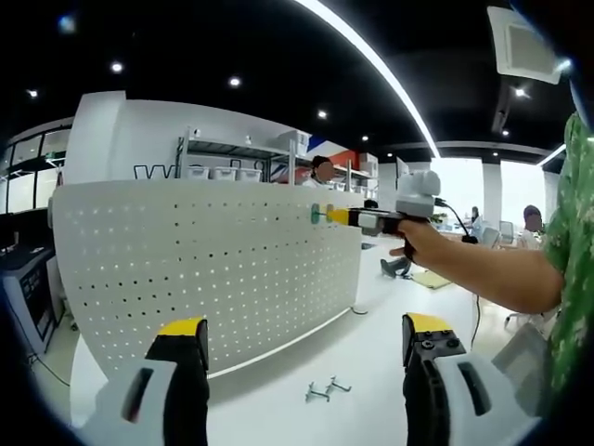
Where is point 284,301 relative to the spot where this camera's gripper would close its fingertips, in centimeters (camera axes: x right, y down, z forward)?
(-3.4, 10.6, 27.1)

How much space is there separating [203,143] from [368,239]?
2084 mm

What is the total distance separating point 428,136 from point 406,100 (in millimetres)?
1567

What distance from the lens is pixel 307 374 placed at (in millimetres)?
320

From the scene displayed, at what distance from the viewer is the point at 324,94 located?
2.674 metres

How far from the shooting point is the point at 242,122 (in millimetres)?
2732

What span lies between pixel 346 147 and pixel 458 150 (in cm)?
322.6

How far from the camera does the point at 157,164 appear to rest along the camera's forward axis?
1.922 meters

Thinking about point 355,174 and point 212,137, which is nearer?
point 212,137

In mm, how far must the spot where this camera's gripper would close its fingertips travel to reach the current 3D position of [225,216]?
215

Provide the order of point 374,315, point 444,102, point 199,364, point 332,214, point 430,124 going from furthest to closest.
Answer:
point 430,124
point 444,102
point 374,315
point 332,214
point 199,364

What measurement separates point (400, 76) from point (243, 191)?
9.788 ft

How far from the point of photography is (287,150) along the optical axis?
2.963 m

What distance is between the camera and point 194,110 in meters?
2.139

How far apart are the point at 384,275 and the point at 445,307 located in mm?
389

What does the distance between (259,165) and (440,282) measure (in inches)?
116.92

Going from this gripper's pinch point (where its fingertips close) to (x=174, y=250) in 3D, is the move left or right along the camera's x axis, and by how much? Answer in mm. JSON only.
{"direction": "left", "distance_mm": 180}

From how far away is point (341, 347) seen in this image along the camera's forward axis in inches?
15.97

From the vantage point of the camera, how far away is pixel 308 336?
454 millimetres

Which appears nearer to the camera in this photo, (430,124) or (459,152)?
(430,124)

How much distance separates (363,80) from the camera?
2176 mm

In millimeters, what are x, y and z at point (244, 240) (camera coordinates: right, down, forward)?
(-96, 21, 319)

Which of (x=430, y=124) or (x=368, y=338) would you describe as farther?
(x=430, y=124)

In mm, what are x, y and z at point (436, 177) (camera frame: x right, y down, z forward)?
(204, -75, 239)

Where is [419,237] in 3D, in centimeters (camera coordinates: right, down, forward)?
(17.8, 1.4, 25.9)

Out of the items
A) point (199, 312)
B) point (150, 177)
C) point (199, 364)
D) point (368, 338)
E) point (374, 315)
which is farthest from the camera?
point (150, 177)

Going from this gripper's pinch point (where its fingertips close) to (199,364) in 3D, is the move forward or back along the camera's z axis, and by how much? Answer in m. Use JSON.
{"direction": "back", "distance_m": 0.063}
